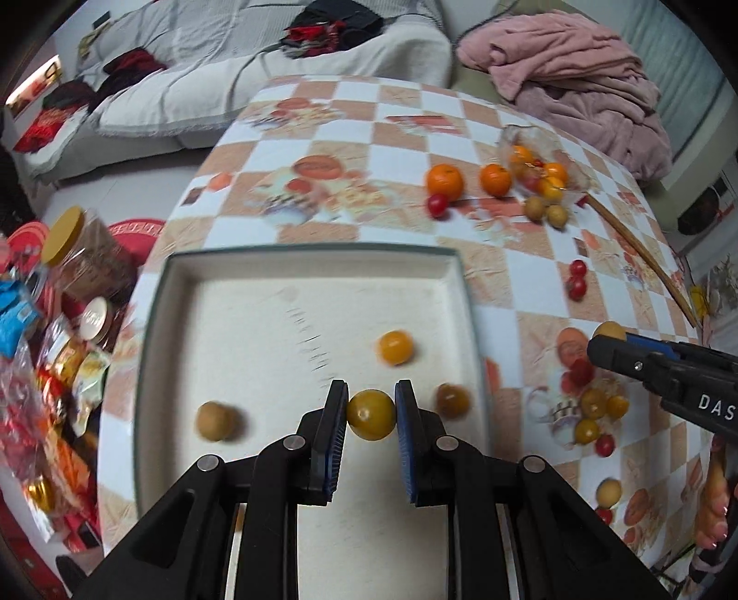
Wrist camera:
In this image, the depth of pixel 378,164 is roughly 26.9 centimeters.
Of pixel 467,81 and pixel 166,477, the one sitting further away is pixel 467,81.
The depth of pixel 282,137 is 27.9 centimeters.
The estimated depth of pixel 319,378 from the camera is 17.4 centimeters.
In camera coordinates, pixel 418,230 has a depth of 23.6 centimeters.
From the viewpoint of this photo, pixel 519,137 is 28.7 centimeters away.
